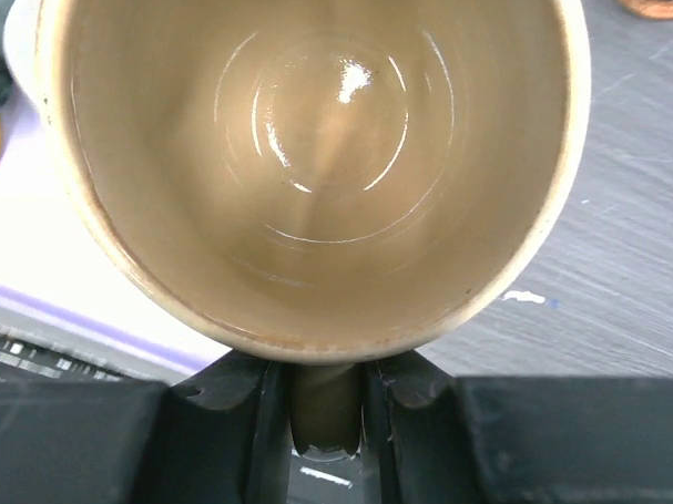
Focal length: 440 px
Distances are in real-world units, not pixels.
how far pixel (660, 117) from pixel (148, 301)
Around 42.1 cm, point to point.
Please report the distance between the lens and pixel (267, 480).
About 8.0 cm.
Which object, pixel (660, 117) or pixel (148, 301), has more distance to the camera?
That would be pixel (660, 117).
